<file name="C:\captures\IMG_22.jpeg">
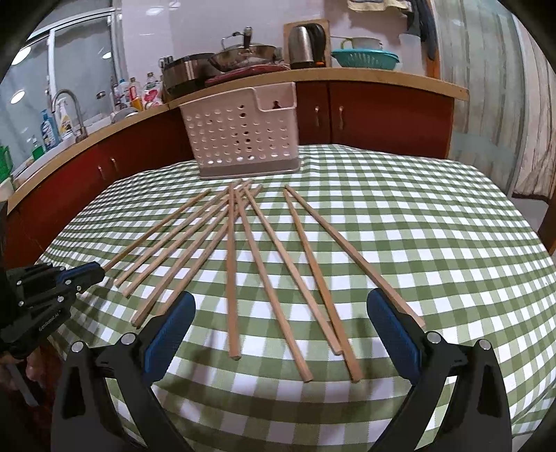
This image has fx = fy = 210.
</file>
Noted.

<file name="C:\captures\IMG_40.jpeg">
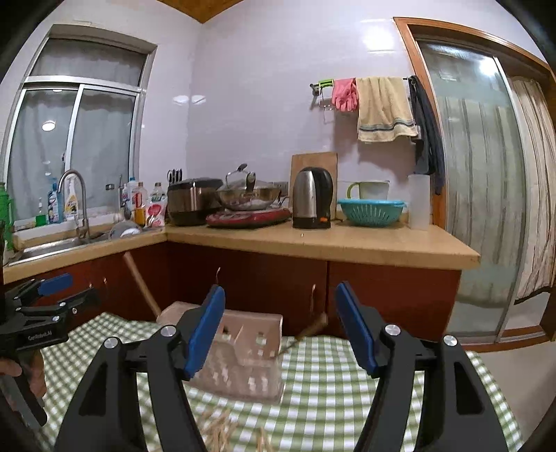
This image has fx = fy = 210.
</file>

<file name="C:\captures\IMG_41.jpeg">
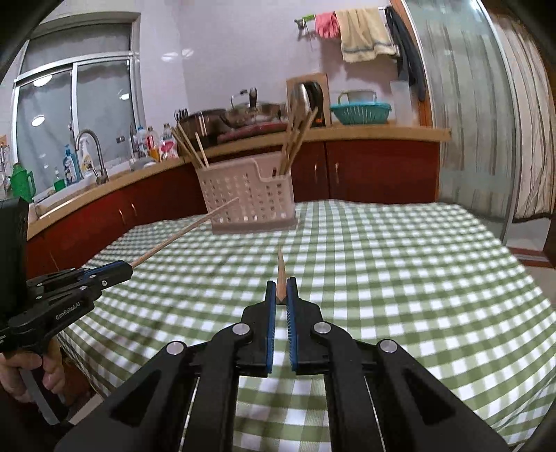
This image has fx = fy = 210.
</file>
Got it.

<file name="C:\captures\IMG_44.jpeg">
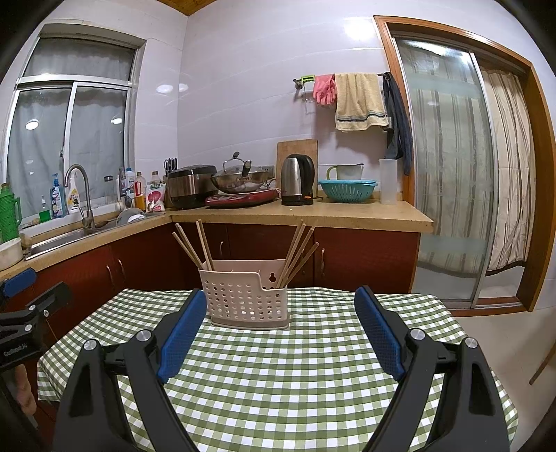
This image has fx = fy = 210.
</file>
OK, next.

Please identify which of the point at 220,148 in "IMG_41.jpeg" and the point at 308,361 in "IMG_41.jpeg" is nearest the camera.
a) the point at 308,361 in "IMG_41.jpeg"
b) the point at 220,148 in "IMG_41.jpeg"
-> a
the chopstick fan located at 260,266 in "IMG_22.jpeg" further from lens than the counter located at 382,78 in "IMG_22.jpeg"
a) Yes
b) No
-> b
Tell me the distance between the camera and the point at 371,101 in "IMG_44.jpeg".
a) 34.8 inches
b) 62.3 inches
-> a
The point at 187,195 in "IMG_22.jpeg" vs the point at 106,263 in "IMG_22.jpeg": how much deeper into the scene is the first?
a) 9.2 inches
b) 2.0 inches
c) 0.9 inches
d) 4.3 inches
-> d
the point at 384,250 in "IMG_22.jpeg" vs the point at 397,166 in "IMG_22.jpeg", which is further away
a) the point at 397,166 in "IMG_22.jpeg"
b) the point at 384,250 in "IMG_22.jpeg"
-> a
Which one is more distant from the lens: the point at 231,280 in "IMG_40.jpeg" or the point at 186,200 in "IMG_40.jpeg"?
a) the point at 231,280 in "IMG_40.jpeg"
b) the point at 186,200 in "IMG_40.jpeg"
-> b
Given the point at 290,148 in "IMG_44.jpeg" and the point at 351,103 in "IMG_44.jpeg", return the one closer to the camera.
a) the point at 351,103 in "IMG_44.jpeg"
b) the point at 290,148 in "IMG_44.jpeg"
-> a
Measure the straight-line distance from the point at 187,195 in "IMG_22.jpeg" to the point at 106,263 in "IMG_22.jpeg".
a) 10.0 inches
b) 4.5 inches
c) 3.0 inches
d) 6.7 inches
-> d
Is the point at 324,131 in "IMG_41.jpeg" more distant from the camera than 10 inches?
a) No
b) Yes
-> b
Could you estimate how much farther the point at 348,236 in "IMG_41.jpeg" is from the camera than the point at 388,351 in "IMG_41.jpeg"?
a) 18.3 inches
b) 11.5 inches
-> b
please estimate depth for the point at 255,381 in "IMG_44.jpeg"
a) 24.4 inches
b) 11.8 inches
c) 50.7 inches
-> b
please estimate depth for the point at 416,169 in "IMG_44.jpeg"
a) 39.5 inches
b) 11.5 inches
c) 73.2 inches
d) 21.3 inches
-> a
